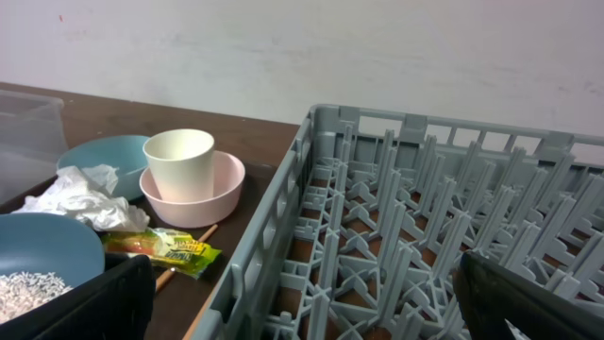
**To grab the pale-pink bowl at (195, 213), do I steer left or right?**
left

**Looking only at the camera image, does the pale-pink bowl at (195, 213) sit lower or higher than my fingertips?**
Higher

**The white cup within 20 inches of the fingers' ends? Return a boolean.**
True

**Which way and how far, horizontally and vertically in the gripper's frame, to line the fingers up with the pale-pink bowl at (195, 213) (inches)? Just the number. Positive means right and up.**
-4.4, -4.2

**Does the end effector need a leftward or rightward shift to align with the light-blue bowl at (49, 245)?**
left

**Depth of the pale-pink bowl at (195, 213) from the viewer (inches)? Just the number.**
12.8

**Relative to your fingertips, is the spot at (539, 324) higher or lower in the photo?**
Lower

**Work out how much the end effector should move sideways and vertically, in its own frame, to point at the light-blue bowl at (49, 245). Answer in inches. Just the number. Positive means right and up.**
-9.3, -4.4

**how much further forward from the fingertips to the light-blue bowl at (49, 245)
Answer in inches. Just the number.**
6.1

